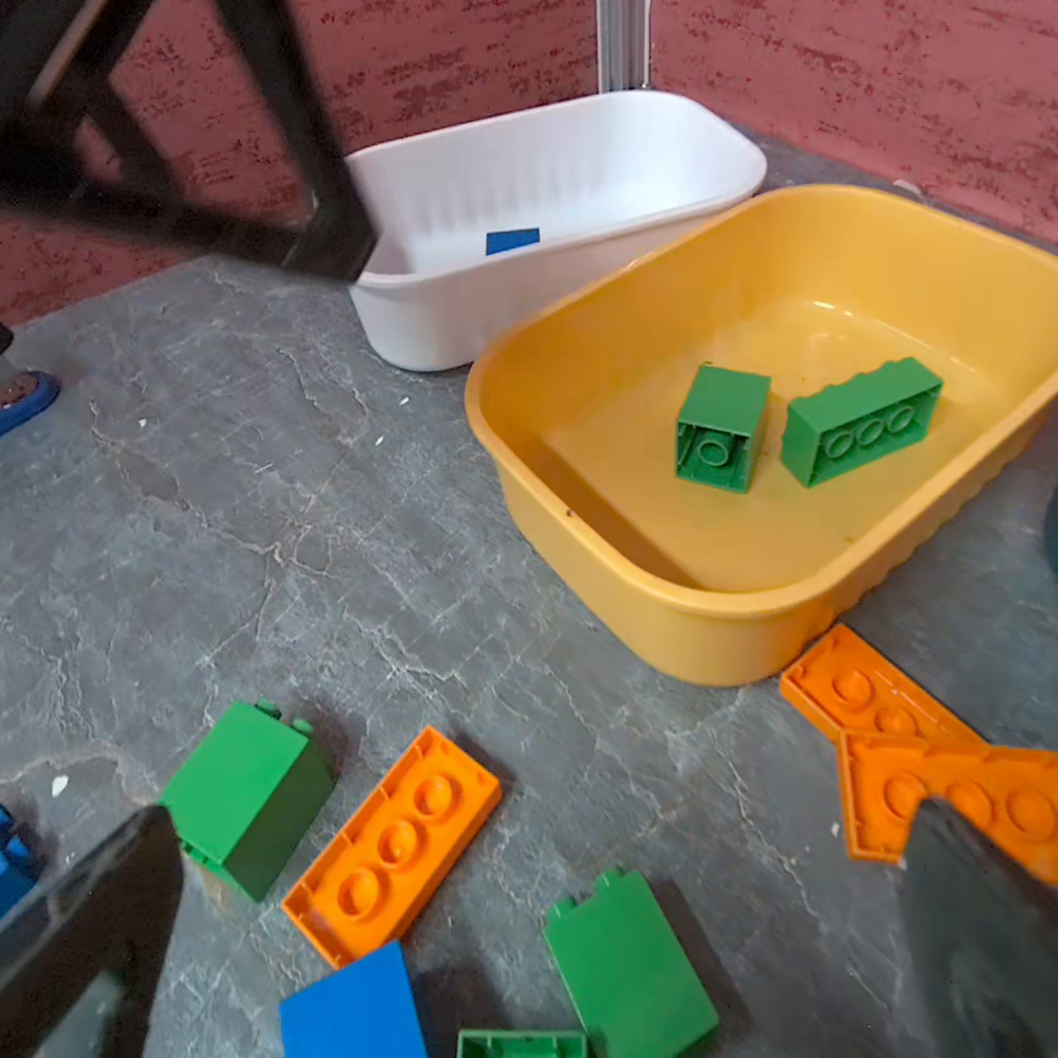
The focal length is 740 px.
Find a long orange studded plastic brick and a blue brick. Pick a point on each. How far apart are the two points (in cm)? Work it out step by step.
Long orange studded plastic brick: at (355, 902), depth ~ 21.8 cm
Blue brick: at (347, 1025), depth ~ 17.7 cm
Gap in the image plane ~ 0.8 cm
Depth gap = 21.8 - 17.7 = 4.1 cm
Total distance = sqrt(gap in the image plane**2 + depth gap**2) = sqrt(0.8**2 + 4.1**2) = 4.2 cm
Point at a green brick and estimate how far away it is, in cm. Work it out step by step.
Location: (246, 794)
Edge pixels: (193, 753), (306, 829)
Span in the image = sqrt((306 - 193)**2 + (829 - 753)**2) = 136 px
Real span ~ 4.2 cm
Depth = focal length * real span / span in the image = 740 * 4.2 / 136 = 22.9 cm
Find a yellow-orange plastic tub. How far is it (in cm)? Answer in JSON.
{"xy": [826, 281], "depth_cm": 39.3}
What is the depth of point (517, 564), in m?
0.308
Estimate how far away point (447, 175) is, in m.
0.485
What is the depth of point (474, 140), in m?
0.477
